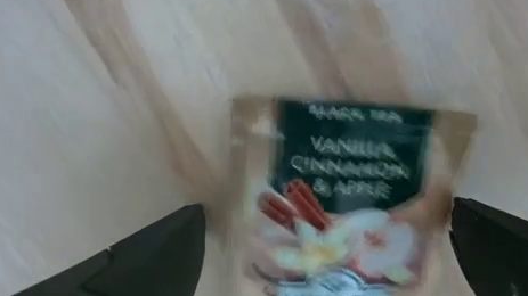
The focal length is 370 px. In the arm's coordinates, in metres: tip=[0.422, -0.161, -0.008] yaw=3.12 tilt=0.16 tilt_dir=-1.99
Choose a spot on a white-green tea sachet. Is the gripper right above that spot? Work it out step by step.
White-green tea sachet: at (344, 211)
Spot straight below the gripper: (324, 210)
Gap right in the image ≈ 0.005 m
Gap up in the image ≈ 0.004 m
Image right, in the arm's axes = (cos(yaw), sin(yaw)) = (cos(3.12), sin(3.12)) = (-1.000, 0.022)
Image up, in the arm's axes = (-sin(yaw), cos(yaw)) = (-0.022, -1.000)
Move = gap right × image right + gap up × image up = 0.005 × (-1.000, 0.022) + 0.004 × (-0.022, -1.000) = (-0.005, -0.004) m
Target = tip + move = (0.422, -0.161) + (-0.005, -0.004) = (0.417, -0.165) m
Distance to move = √((-0.005)² + (-0.004)²) = 0.006 m
Lined up (within 0.02 m)? 0.006 < 0.02, so yes
